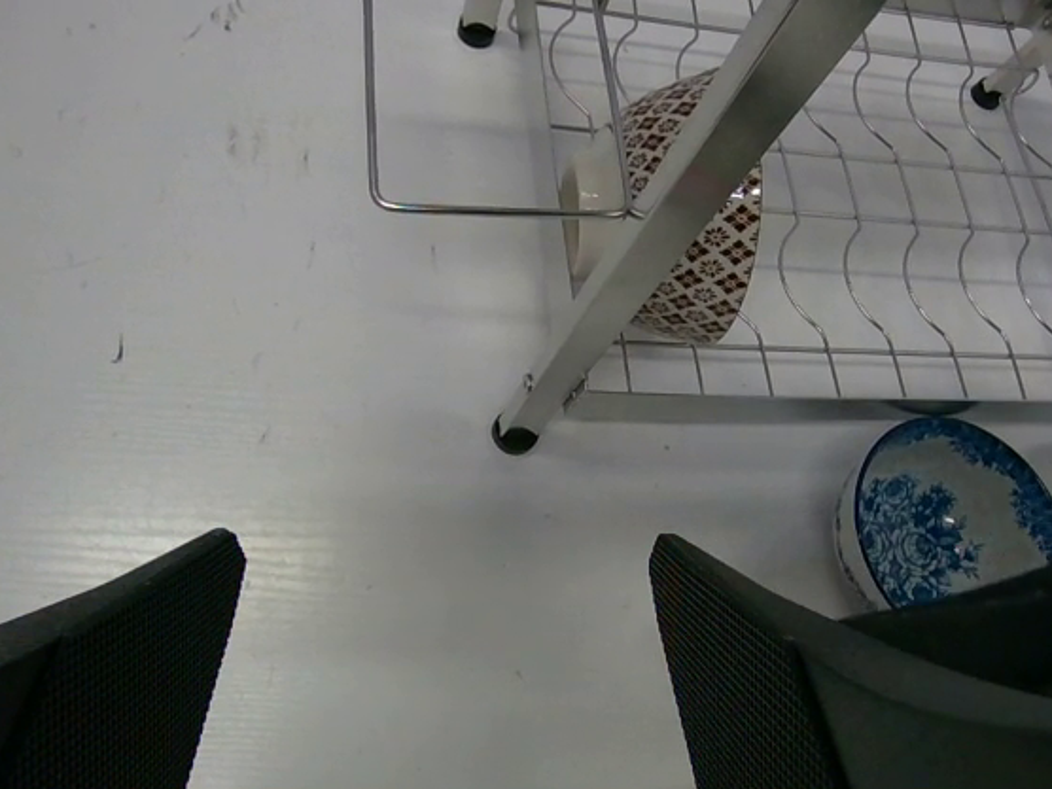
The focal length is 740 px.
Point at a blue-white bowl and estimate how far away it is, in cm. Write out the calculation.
Position in the image: (943, 511)
Endpoints: (837, 535), (1035, 477)
Size in pixels = sqrt((1035 - 837)**2 + (535 - 477)**2) = 206 px
Actual size ~ 10.5 cm
Depth = focal length * actual size / size in pixels = 740 * 10.5 / 206 = 37.7 cm
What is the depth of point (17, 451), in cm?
32.9
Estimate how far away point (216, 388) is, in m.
0.354
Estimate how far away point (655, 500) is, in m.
0.381
